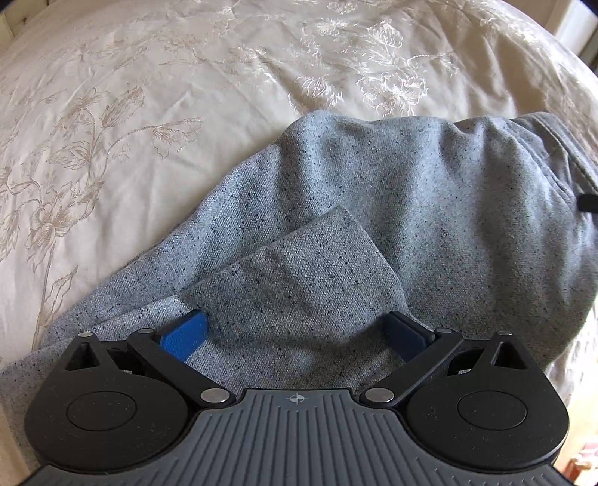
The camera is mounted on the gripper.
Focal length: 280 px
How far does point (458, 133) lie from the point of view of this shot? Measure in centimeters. The camera is 18.3 centimeters from point (458, 133).
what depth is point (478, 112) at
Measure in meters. 0.220 meters from the camera.
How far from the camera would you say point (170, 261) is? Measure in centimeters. I'd say 14.3 centimeters.
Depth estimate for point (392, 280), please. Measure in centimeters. Point (392, 280) sits about 13.3 centimeters away.
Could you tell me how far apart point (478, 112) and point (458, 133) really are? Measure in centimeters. I'd say 8.8 centimeters.
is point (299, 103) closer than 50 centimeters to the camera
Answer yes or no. yes
